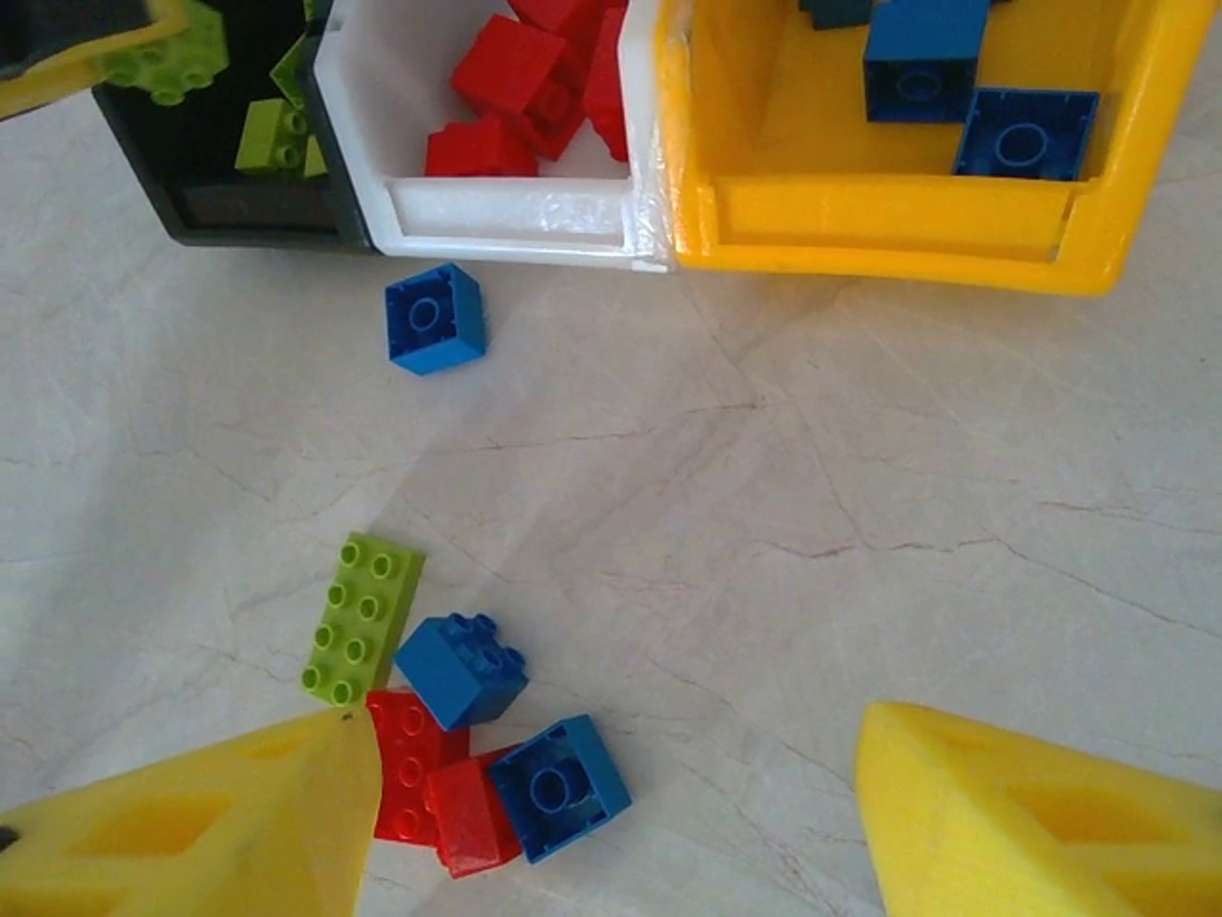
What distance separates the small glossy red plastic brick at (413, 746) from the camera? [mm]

The small glossy red plastic brick at (413, 746) sits about 249 mm away.

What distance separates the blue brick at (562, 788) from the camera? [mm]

The blue brick at (562, 788) sits about 230 mm away.

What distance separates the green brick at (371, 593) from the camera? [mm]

The green brick at (371, 593) sits about 280 mm away.

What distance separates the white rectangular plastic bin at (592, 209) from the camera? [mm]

The white rectangular plastic bin at (592, 209) sits about 239 mm away.

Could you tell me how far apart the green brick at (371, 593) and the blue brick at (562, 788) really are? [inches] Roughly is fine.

Roughly 4 in.

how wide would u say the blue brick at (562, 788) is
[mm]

35 mm wide.

